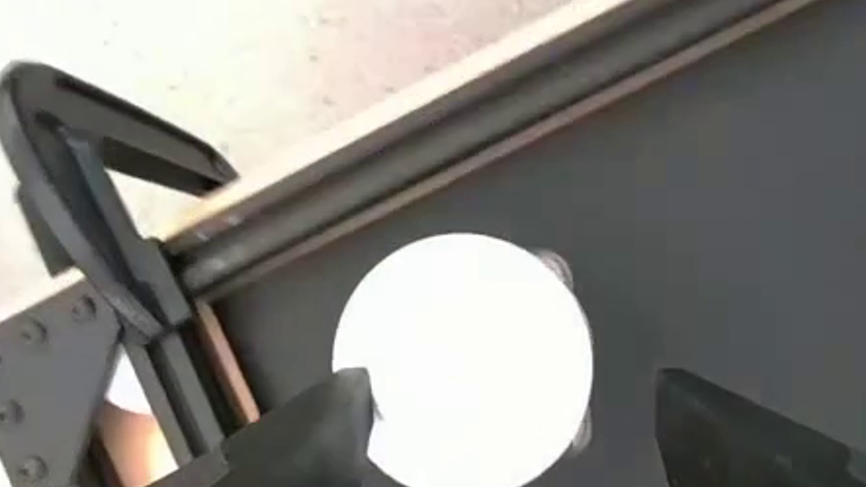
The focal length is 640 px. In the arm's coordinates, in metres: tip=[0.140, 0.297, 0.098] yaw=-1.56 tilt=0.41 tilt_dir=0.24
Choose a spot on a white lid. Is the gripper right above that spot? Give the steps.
White lid: at (464, 362)
Where the gripper would land: (511, 406)
Offset right in the picture ≈ -0.008 m
Offset up in the picture ≈ 0.008 m
Picture right, in the arm's axes = (cos(yaw), sin(yaw)) = (cos(-1.56), sin(-1.56)) = (0.011, -1.000)
Picture up, in the arm's axes = (-sin(yaw), cos(yaw)) = (1.000, 0.011)
Move = offset right · picture right + offset up · picture up = -0.008 · (0.011, -1.000) + 0.008 · (1.000, 0.011) = (0.008, 0.008) m
Goal = tip + move = (0.140, 0.297) + (0.008, 0.008) = (0.148, 0.305) m
Length of the move = √(0.008² + 0.008²) = 0.011 m
Lined up (within 0.02 m)? 0.011 < 0.02, so yes
